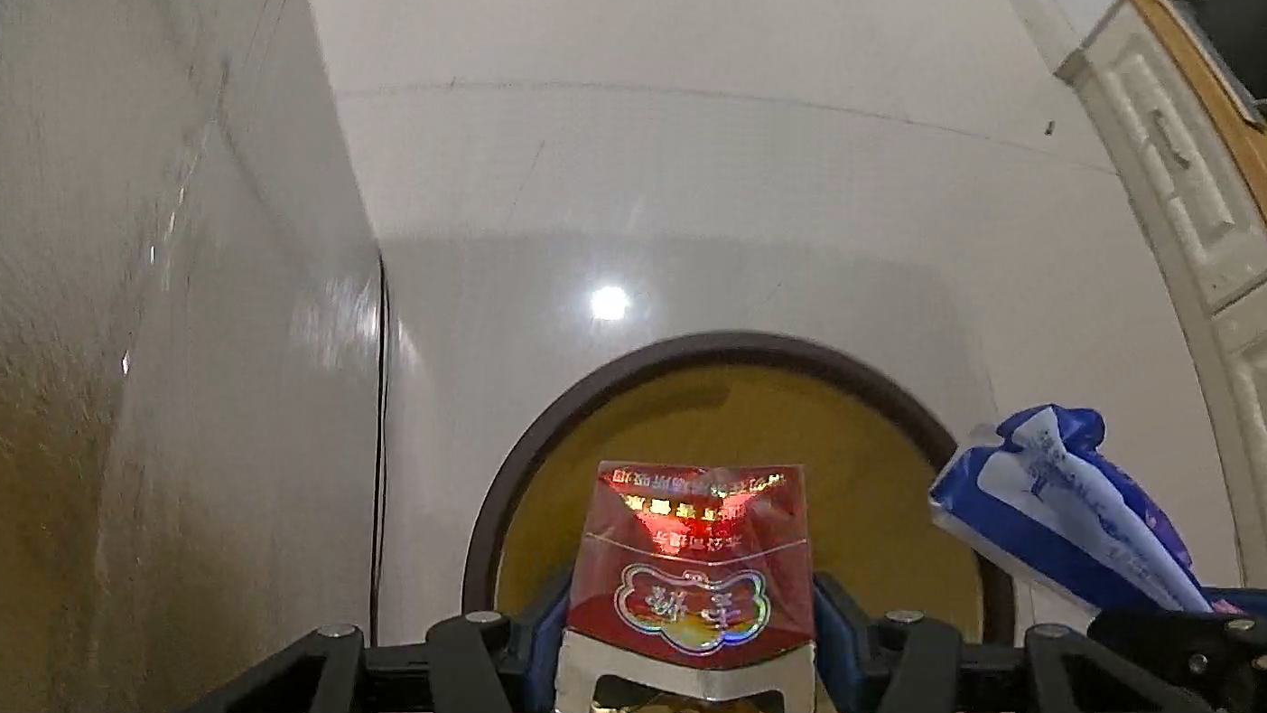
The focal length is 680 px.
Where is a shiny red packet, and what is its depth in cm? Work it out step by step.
Position in the image: (694, 564)
Edge pixels: (576, 563), (811, 569)
Apparent size = sqrt((811 - 576)**2 + (569 - 563)**2) = 235 px
Actual size ~ 4.5 cm
Depth = focal length * actual size / apparent size = 680 * 4.5 / 235 = 13.0 cm
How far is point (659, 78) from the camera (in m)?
0.69
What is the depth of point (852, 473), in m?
0.36
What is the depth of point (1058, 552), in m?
0.17
